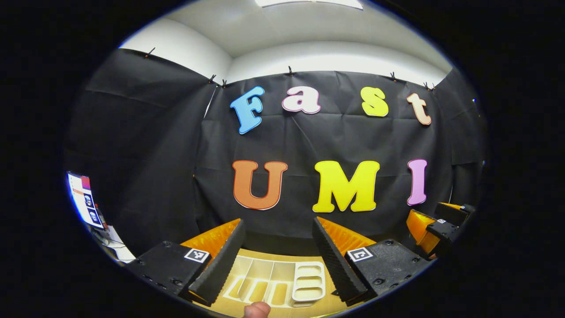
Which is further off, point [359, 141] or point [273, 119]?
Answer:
point [273, 119]
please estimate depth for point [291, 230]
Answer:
59.9 centimeters
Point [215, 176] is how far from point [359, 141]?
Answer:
76.6 centimeters
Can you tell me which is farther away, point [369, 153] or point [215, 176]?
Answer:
point [215, 176]
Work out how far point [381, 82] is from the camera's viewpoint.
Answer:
61.9 centimeters
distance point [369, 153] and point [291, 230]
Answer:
57.2 centimeters
